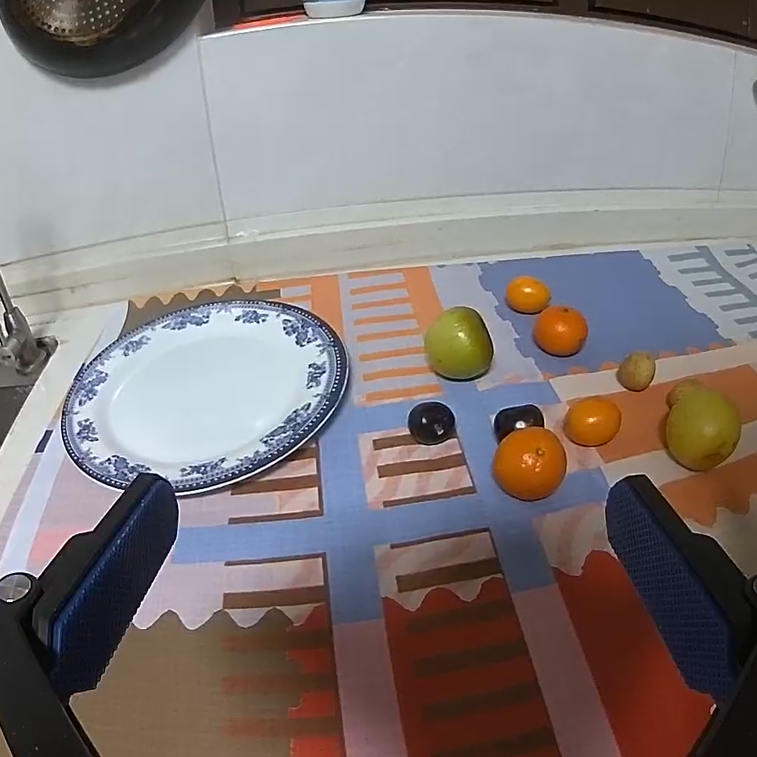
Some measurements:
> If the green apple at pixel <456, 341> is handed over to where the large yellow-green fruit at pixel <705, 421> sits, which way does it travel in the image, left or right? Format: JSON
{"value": "right"}
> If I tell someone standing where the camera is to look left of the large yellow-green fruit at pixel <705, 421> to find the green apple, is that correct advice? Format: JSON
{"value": "yes"}
